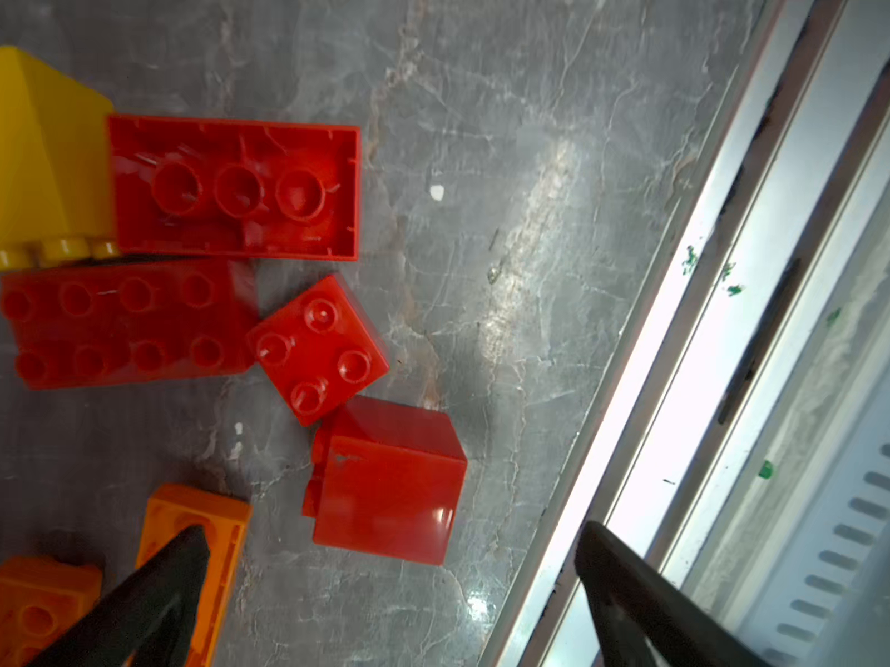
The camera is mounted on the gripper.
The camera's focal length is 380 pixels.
In the camera's view, which way would the yellow brick @ (x=1, y=128) need to slide to line up with the orange brick @ (x=179, y=506): right or left? right
If the red lego @ (x=238, y=188) switched sides relative to the gripper, would it end up on the camera's left? no
Tapping the orange brick @ (x=179, y=506) on its right side as the camera sees it: will that move the orange brick @ (x=179, y=506) away from the yellow brick @ (x=1, y=128)? no
Using the usual image convention with the origin at the top-left corner, which has a smaller row index: the orange brick @ (x=179, y=506) or the yellow brick @ (x=1, y=128)? the yellow brick
